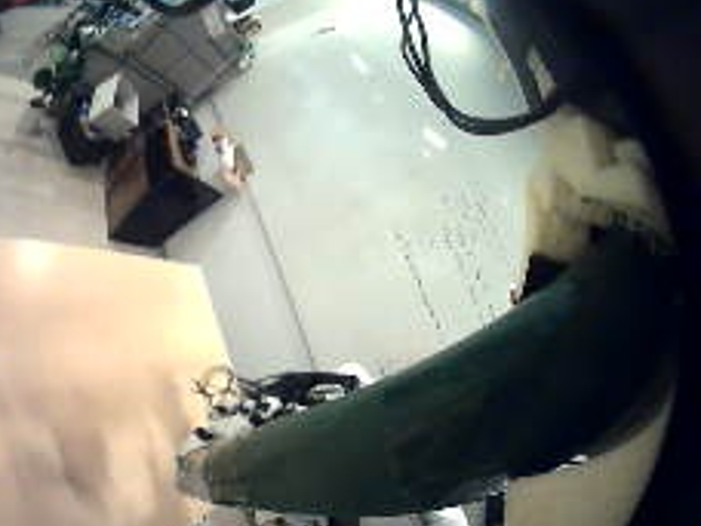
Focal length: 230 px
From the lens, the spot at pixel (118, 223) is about 0.932 m away.
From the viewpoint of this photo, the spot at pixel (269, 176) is 1.303 m away.
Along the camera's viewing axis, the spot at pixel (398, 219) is 1.150 m out.
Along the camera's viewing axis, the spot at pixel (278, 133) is 1.353 m out.
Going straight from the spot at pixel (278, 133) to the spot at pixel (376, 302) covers 1.165 m.
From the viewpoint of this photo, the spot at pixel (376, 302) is 1.091 m away.
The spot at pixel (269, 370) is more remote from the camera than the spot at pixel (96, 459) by 0.960 m.
